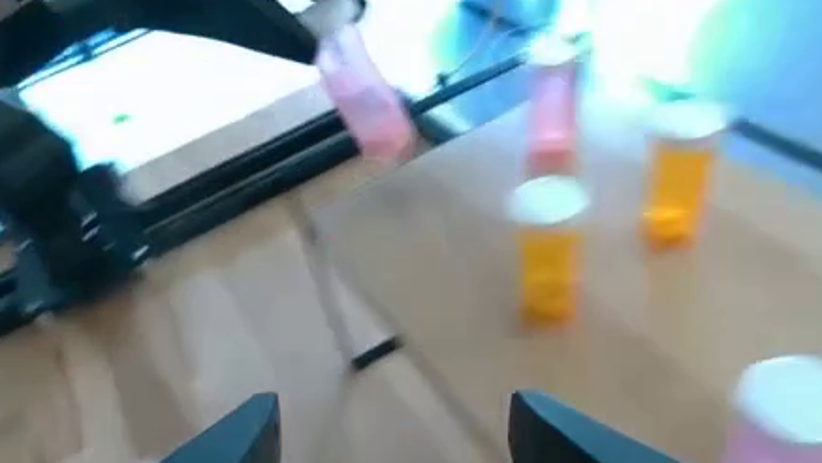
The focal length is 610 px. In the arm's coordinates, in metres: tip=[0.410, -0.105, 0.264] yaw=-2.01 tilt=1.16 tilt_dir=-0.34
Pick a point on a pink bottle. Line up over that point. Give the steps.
Pink bottle: pixel (365, 100)
Going straight down, the gripper lands: below the image
Gap right in the image: about -0.008 m
Gap up in the image: about 0.163 m
Image right, in the arm's axes = (cos(yaw), sin(yaw)) = (cos(-2.01), sin(-2.01)) = (-0.425, -0.905)
Image up, in the arm's axes = (-sin(yaw), cos(yaw)) = (0.905, -0.425)
Move = gap right * image right + gap up * image up = -0.008 * (-0.425, -0.905) + 0.163 * (0.905, -0.425) = (0.151, -0.062) m
Target = tip + move = (0.410, -0.105) + (0.151, -0.062) = (0.561, -0.167) m
Distance to move = sqrt(0.151^2 + (-0.062)^2) = 0.163 m
Lined up to begin with (within 0.02 m)? 0.163 >= 0.02, so no
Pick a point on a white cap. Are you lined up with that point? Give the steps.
White cap: pixel (550, 200)
Going straight down, the gripper lands: below the image
Gap right in the image: about 0.054 m
Gap up in the image: about 0.128 m
Image right, in the arm's axes = (cos(yaw), sin(yaw)) = (cos(-2.01), sin(-2.01)) = (-0.425, -0.905)
Image up, in the arm's axes = (-sin(yaw), cos(yaw)) = (0.905, -0.425)
Move = gap right * image right + gap up * image up = 0.054 * (-0.425, -0.905) + 0.128 * (0.905, -0.425) = (0.093, -0.103) m
Target = tip + move = (0.410, -0.105) + (0.093, -0.103) = (0.503, -0.208) m
Distance to move = sqrt(0.093^2 + (-0.103)^2) = 0.139 m
Lined up (within 0.02 m)? 0.139 >= 0.02, so no
